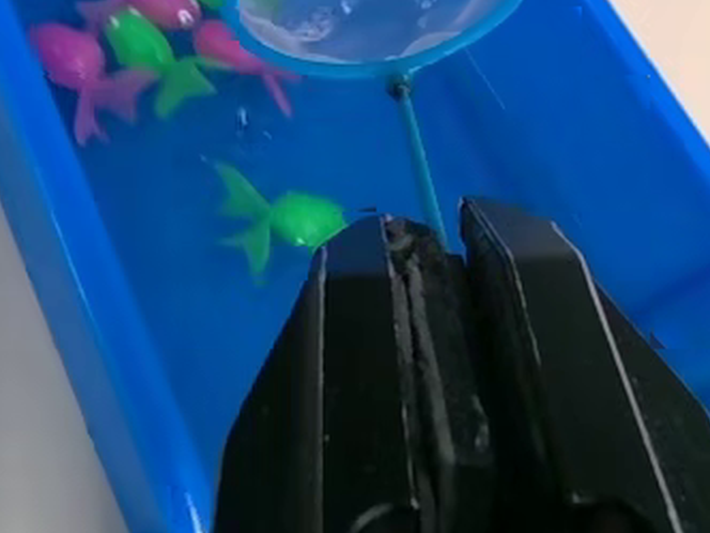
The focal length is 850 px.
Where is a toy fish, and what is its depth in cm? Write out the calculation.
Pixel: (120, 37)
Edge pixels: (119, 12), (186, 101)
Span in the image = √((186 − 119)² + (101 − 12)²) = 111 px
Real span ≈ 3.3 cm
Depth = focal length × real span / span in the image = 850 × 3.3 / 111 = 25.3 cm
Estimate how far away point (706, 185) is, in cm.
25.7
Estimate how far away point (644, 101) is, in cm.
26.4
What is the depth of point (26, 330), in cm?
22.4
